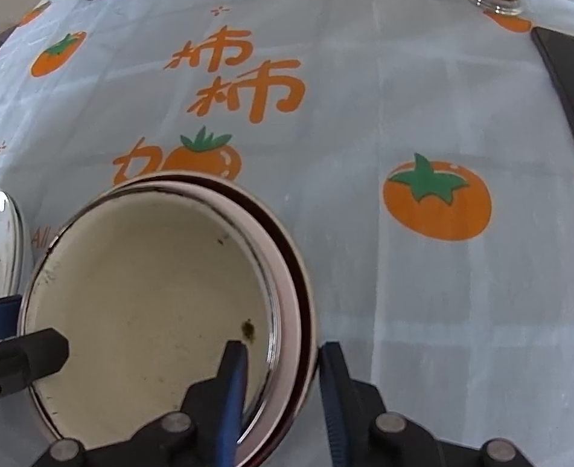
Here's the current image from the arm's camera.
The point at (324, 138) is farther from the camera than the point at (137, 455) by 165 mm.
The z-distance from the camera to the point at (30, 282) is 125 mm.
Measured from the camera, the closer of the point at (569, 263) and the point at (213, 126) is the point at (569, 263).
From the viewpoint of this photo, the point at (489, 48) is 249 mm away.
The point at (28, 168) lies at roughly 283 mm from the camera.
